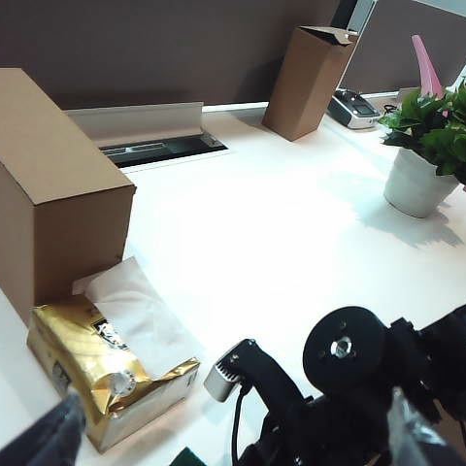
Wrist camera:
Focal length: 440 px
Operator: whats the distance gripper tips -> the tissue pack at (110, 364)
Reply in plain English.
Robot: Close to 33.2 centimetres.
